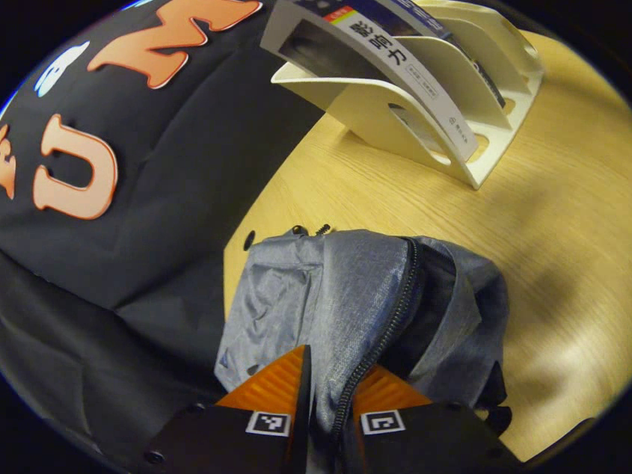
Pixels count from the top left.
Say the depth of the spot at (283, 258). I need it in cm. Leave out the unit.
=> 29.9
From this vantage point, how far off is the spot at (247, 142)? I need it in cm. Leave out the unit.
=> 54.8
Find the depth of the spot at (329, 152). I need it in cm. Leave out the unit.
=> 43.4
